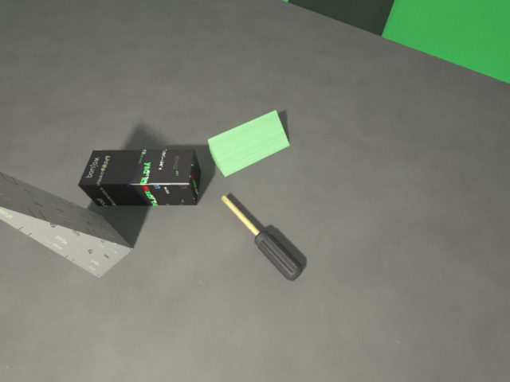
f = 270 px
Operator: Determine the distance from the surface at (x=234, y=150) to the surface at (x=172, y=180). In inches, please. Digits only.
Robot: 4
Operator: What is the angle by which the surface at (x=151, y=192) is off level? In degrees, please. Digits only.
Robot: 90
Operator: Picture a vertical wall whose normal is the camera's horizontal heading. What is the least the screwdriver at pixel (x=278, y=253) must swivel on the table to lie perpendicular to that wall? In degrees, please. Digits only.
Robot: 40
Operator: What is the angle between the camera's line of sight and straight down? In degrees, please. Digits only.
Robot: 34
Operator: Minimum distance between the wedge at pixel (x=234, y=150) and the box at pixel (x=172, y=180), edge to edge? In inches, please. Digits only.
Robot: 1
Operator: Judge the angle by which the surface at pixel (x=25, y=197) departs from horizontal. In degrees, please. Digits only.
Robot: 75
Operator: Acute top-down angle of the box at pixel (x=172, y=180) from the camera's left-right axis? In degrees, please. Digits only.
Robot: 0
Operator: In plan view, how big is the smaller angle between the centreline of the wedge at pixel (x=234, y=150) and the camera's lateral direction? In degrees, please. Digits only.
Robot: 32
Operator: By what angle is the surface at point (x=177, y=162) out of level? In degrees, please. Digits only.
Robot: 0
